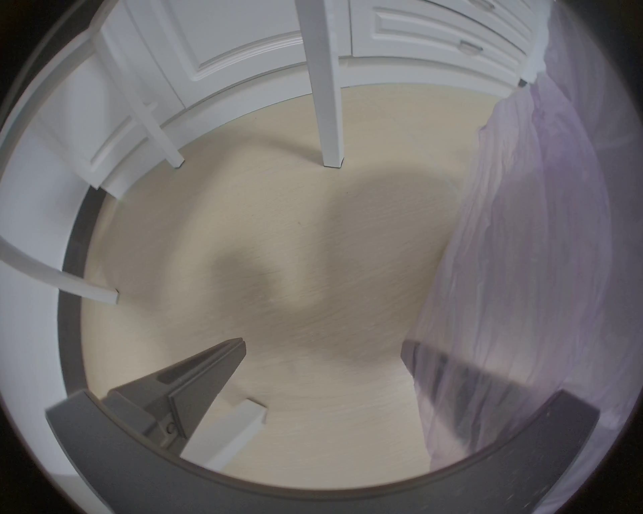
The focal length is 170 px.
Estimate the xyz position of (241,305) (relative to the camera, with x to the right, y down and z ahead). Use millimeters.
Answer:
(-90, 53, 181)

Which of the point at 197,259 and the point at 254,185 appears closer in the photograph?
the point at 197,259

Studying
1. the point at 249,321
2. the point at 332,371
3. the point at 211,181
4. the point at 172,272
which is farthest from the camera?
the point at 211,181

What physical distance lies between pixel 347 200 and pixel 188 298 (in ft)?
0.801

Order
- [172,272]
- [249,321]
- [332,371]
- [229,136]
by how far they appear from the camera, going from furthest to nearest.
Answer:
[229,136] > [172,272] > [249,321] > [332,371]

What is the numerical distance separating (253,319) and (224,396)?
4.01 inches

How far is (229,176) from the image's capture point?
256 mm

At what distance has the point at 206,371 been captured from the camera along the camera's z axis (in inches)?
2.19

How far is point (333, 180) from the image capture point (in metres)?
0.223

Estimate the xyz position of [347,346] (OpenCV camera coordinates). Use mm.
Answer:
(25, 85, 154)

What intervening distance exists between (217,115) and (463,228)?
0.555 m

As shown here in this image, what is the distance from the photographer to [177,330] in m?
0.179

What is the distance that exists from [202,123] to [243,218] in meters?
0.356

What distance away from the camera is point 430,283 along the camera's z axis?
0.163 meters

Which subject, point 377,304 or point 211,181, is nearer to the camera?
point 377,304

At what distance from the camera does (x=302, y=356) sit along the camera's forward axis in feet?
0.510

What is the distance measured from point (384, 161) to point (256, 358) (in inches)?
11.93

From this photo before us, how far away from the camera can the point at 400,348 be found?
0.147m

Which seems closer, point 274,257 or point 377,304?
point 377,304

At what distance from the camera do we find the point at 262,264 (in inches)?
7.62

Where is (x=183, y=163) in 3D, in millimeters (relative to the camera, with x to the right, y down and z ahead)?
(-322, -219, 307)

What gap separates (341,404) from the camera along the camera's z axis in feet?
0.443

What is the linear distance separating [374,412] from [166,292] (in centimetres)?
30.4
